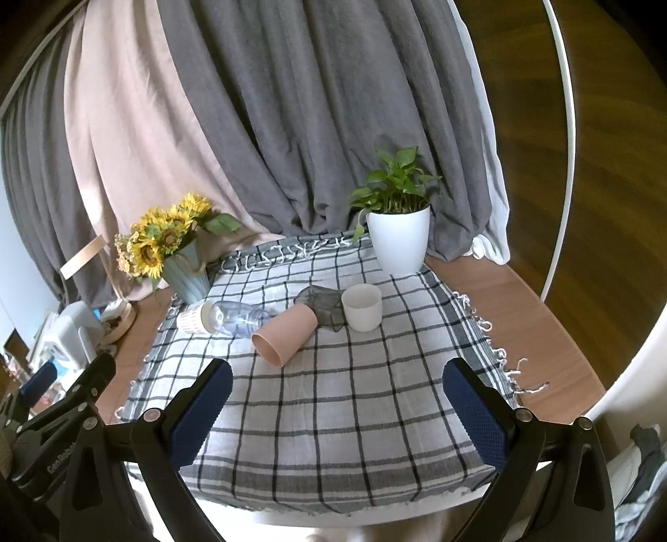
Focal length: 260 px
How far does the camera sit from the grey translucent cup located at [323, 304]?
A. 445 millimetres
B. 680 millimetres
A
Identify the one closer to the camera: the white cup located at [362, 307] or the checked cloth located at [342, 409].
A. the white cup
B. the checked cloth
B
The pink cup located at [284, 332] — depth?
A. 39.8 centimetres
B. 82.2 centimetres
A
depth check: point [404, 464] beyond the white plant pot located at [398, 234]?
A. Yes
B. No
B
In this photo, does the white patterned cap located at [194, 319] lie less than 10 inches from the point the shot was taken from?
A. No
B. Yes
A
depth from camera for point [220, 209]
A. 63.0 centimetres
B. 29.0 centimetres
A
